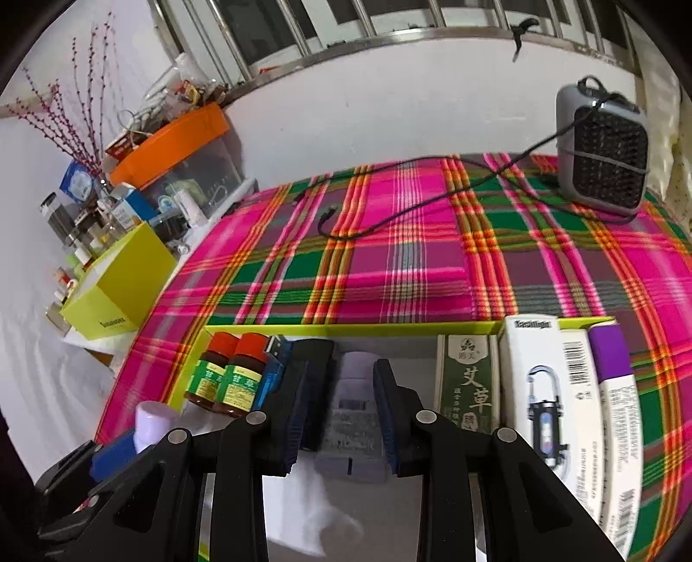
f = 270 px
Report the point-to-point distance between the spot located at (353, 415) and point (209, 262). Measure in m. Tell me briefly.
Approximately 0.320 m.

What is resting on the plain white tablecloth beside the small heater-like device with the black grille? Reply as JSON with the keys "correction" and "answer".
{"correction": "The tablecloth is not plain white; it is a multicoloured plaid with a lot of pink.", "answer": "a black cable"}

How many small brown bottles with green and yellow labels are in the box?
There are two small brown bottles.

In terms of distance to the camera, which is greater: point (459, 152) or the spot located at (353, 415)? Answer in a sentence.
Point (459, 152) is further away.

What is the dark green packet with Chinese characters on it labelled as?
It is labelled 艾草, which means mugwort.

Say the depth of point (187, 293). Measure in m. Tell me briefly.
Maybe 0.307 m.

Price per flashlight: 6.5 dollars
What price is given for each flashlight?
Each flashlight is priced at 6.5 dollars.

